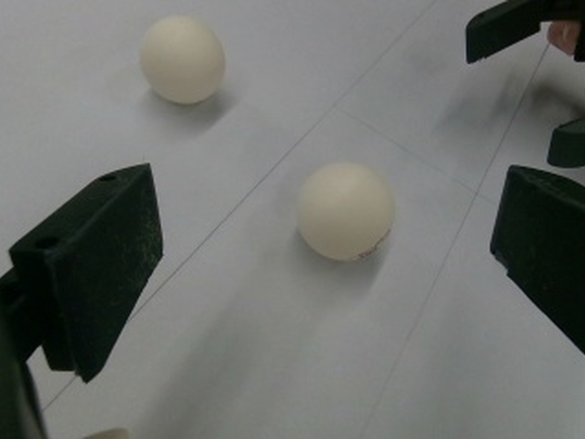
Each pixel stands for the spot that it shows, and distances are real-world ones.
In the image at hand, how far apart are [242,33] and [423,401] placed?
224mm

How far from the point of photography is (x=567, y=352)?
16.9 cm

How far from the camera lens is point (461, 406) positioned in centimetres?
15.0

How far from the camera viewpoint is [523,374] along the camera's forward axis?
6.32 inches

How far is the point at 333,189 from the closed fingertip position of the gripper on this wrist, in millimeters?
42

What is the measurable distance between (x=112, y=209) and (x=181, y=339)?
0.265 feet

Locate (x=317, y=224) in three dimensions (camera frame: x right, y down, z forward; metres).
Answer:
(0.010, 0.002, 0.152)

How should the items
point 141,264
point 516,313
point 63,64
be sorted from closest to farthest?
point 141,264 → point 516,313 → point 63,64

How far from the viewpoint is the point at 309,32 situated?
0.857 ft

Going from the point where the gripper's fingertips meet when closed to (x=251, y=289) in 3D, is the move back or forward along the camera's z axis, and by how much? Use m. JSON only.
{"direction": "forward", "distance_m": 0.052}

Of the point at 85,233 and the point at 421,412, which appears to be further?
the point at 421,412

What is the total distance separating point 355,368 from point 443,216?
0.092m

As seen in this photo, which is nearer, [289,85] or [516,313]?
[516,313]

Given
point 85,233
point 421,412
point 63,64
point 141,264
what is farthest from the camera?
point 63,64

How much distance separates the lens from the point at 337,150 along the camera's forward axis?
20.9 cm

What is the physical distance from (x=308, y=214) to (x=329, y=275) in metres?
0.031

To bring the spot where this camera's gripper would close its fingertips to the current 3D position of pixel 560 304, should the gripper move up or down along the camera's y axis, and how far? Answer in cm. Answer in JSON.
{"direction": "down", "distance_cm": 2.2}

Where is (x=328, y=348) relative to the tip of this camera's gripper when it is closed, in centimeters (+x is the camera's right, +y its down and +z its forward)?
(0.7, 5.4, 4.5)

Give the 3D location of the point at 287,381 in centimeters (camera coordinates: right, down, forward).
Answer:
(-0.2, 5.9, 14.4)

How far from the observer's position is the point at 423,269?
7.06 inches

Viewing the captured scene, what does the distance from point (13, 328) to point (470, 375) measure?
0.155 metres

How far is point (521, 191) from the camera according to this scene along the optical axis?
86 mm

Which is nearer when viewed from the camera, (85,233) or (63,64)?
(85,233)

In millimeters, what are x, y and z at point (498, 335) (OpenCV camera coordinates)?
(89, 50, 168)

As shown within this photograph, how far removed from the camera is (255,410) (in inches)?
5.38

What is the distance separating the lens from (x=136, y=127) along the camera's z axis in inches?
7.59

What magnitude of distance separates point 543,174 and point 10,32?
0.258 metres
